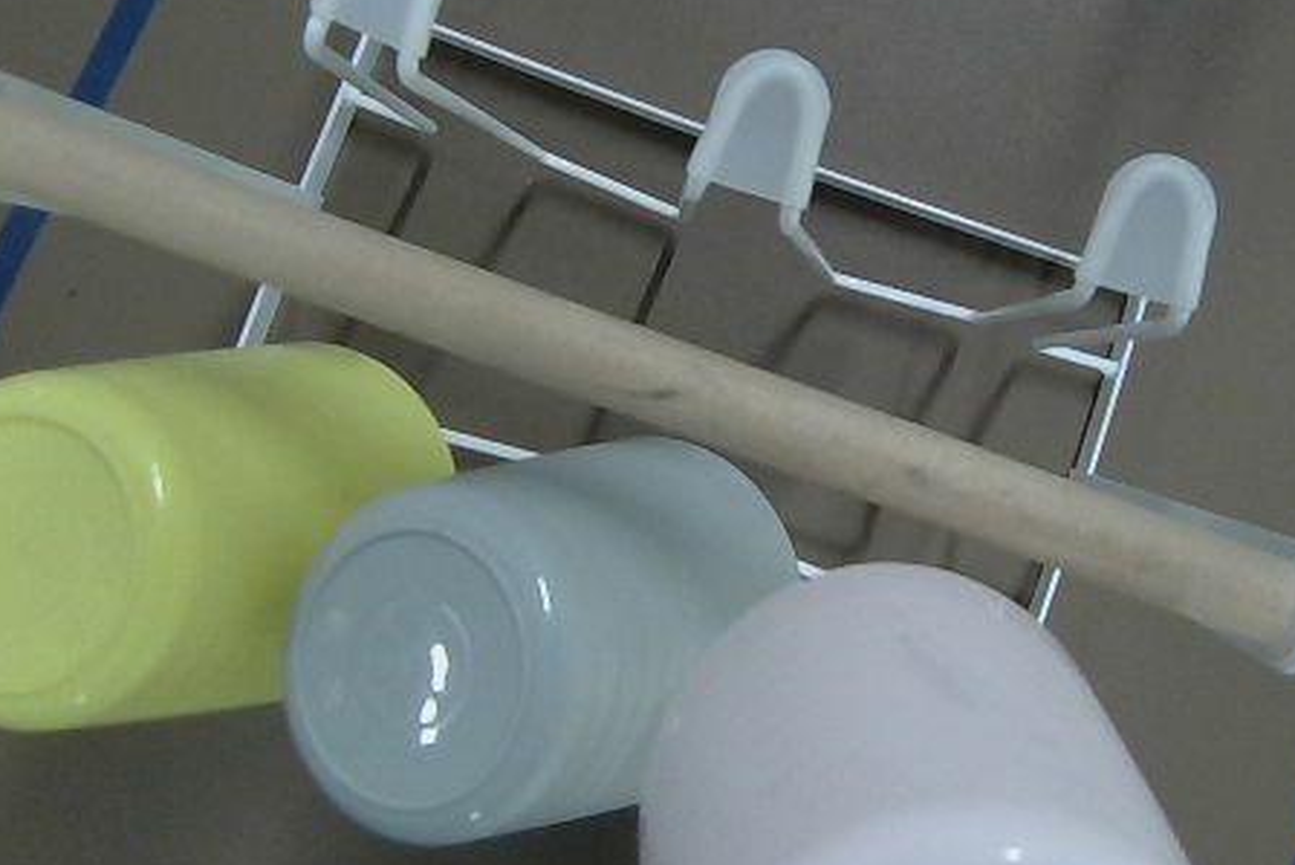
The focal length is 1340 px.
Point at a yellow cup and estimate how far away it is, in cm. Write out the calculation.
Location: (111, 525)
Endpoints: (151, 360), (193, 710)
Apparent size = √((193 − 151)² + (710 − 360)²) = 353 px
Real size ≈ 6.0 cm
Distance from the camera = focal length × real size ÷ apparent size = 1340 × 6.0 ÷ 353 = 22.8 cm
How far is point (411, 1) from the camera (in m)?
0.223
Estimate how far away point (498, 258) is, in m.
0.375
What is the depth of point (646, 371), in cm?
20.1
